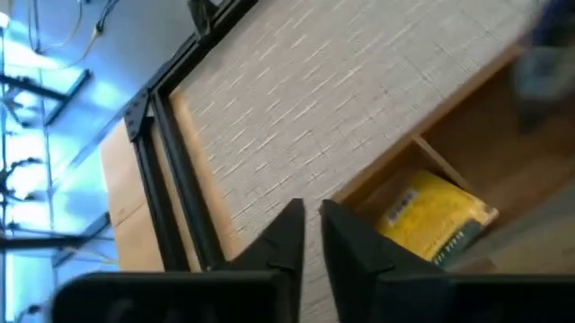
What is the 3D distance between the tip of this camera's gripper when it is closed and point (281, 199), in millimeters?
191

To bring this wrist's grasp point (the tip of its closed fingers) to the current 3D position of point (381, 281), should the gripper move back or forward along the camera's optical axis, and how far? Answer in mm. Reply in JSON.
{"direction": "back", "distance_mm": 54}

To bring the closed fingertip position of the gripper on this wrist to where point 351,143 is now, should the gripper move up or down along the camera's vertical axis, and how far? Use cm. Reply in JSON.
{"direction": "up", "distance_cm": 3.8}

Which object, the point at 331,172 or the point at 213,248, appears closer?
the point at 331,172

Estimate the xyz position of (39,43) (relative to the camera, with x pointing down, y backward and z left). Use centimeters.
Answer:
(-134.0, -319.9, 277.4)

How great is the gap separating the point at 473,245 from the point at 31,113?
13.056 feet

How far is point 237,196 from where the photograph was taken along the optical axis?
1.080ft

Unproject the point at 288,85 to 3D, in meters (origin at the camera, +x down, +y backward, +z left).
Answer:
(-0.086, -0.320, 0.001)

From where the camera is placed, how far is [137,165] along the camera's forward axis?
1.434 ft

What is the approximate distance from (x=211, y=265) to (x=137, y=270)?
155 mm

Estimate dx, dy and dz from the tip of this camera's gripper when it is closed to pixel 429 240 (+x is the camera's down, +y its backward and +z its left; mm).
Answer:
(29, -72, -78)

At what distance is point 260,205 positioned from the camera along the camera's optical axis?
0.310 metres

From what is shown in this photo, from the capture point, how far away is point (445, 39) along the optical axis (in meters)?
0.244

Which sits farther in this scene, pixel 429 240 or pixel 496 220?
pixel 496 220

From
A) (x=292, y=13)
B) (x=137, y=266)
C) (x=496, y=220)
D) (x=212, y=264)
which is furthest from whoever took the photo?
(x=137, y=266)

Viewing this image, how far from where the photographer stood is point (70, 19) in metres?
2.913

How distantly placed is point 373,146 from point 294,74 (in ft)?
0.403

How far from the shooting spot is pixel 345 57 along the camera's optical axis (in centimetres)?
29.0

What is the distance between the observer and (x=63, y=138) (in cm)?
260.5

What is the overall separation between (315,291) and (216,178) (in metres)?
0.174

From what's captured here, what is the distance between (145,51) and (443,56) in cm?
236.5

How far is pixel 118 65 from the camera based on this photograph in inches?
90.75

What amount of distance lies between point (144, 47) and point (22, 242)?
1.575m

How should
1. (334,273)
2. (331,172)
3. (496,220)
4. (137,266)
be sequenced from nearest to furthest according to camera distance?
1. (334,273)
2. (496,220)
3. (331,172)
4. (137,266)

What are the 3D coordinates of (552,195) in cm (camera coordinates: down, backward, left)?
(2.1, -19.1, -17.5)

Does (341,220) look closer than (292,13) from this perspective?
Yes

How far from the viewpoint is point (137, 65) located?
2156 millimetres
